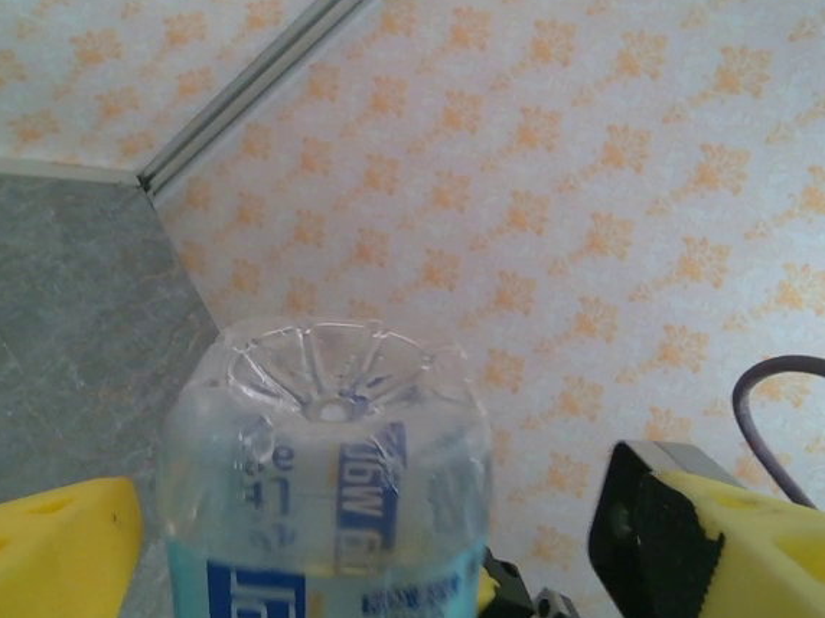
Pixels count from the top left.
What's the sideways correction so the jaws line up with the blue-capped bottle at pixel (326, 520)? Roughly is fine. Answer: 1cm left, approximately.
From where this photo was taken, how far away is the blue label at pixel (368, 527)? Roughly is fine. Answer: Maybe 9cm.
